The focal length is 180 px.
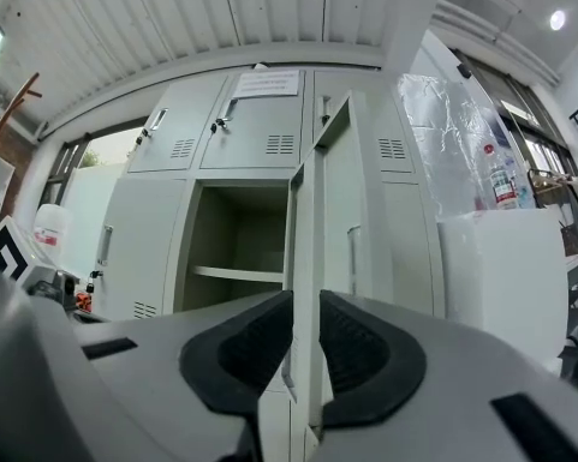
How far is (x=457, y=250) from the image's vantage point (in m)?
0.321

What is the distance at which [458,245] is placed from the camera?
1.048 feet

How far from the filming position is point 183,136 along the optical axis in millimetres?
468

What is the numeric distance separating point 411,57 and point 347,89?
118.0 cm

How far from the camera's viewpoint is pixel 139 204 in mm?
420

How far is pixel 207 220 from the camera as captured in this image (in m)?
0.507

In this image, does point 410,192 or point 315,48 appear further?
point 315,48

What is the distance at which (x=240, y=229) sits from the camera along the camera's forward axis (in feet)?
2.680

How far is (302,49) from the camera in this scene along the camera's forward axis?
3.290 feet

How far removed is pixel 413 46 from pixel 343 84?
114.3cm

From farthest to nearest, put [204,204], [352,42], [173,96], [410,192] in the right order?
1. [352,42]
2. [173,96]
3. [204,204]
4. [410,192]

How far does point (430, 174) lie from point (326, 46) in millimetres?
1488

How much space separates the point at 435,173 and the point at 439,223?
14.4 cm

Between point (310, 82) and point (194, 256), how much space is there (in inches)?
24.86

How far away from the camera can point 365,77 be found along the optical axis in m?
0.458

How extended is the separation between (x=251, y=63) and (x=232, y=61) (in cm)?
16.7

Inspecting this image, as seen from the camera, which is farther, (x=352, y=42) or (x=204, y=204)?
(x=352, y=42)

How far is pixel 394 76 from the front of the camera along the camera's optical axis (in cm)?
48.1

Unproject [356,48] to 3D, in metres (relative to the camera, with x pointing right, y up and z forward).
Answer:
(0.529, 1.479, 0.966)

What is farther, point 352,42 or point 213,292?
point 352,42

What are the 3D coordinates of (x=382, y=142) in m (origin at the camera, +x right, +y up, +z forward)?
(0.244, 0.228, 0.397)

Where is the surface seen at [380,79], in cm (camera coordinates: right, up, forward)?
(31.7, 52.5, 45.2)

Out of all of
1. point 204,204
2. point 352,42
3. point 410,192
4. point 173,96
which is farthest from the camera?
point 352,42
